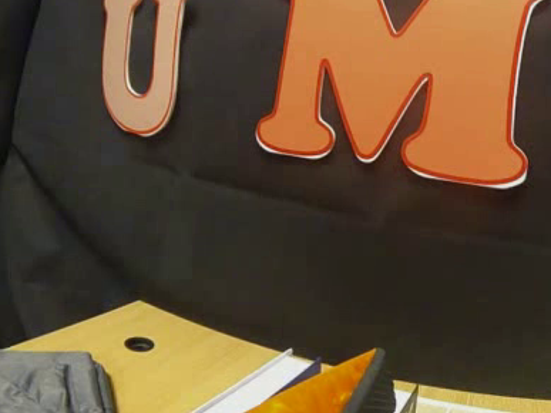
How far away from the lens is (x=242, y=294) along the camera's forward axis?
0.78 meters

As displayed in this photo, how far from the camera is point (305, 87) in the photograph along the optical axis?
22.67 inches

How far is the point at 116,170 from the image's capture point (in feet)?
2.85

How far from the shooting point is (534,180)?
449 mm

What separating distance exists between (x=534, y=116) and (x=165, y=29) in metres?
0.60

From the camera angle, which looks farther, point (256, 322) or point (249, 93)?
point (256, 322)

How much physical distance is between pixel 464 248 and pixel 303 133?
0.879 ft

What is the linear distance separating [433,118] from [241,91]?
29.0cm

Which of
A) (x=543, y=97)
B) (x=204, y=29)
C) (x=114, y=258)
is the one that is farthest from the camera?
(x=114, y=258)

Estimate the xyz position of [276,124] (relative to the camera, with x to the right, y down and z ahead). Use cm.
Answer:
(-0.1, -12.3, 61.9)

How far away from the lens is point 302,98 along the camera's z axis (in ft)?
1.91

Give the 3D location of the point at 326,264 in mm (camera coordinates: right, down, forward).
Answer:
(71, 93, 653)

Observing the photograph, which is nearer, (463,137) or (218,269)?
(463,137)

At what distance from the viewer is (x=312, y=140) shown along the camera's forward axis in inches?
23.35

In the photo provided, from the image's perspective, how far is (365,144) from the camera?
0.55 meters

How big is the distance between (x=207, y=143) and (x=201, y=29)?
0.20m

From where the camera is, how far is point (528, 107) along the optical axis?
0.43 m

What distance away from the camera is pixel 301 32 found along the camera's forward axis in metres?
0.56

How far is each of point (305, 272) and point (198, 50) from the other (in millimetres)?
412

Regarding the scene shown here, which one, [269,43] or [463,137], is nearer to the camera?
[463,137]

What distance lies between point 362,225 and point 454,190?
14.1cm

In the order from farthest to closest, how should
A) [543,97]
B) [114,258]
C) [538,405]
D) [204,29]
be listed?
1. [114,258]
2. [204,29]
3. [538,405]
4. [543,97]

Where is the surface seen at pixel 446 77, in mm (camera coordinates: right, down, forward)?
(186, -166, 467)
